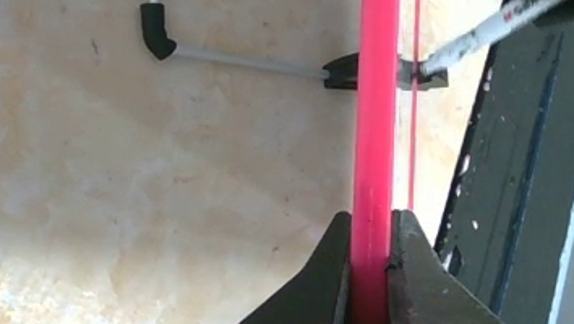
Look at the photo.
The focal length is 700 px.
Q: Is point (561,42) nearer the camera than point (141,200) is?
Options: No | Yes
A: No
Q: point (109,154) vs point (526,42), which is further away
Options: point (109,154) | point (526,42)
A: point (526,42)
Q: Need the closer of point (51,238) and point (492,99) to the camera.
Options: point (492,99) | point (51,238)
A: point (51,238)
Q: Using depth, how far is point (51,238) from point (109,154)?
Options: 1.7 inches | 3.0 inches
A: 1.7 inches
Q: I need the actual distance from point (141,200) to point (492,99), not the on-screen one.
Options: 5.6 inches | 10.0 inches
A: 10.0 inches
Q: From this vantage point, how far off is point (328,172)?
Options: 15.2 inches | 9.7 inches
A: 15.2 inches
